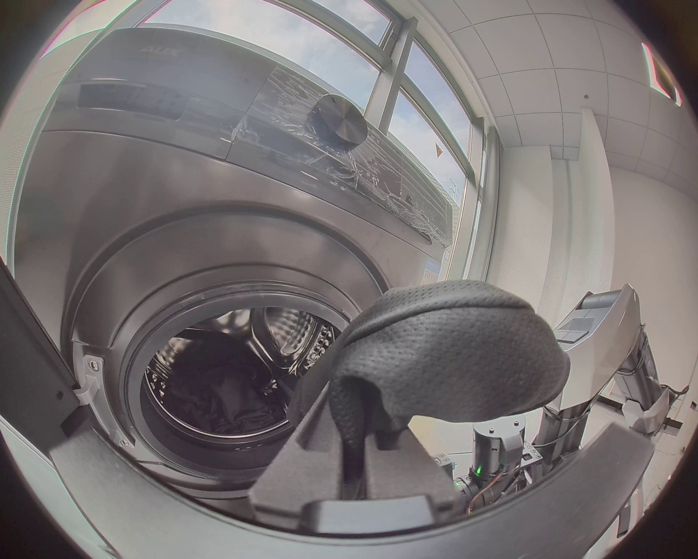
Find the distance between the garment at (452, 357) and the camera. Report lengths in centimetres. No need to be exact.

6 centimetres.

How far is the spot at (453, 187) from me, looking through this camera in centimetres? No need to be exact.

165 centimetres.

Estimate the real-world distance between the garment at (452, 357) and the spot at (453, 187). Report lengths in centimetres. No need to be exact.

211 centimetres.

In terms of distance from the camera, by what margin does the spot at (421, 130) exceed the spot at (239, 167) in centimetres? No need to be exact.

104 centimetres.

Distance of the spot at (202, 346) from the lens in centimetres? No need to be exact.

37 centimetres.

Need to know the nearer one: the spot at (221, 408) or the spot at (212, 151).

The spot at (212, 151).

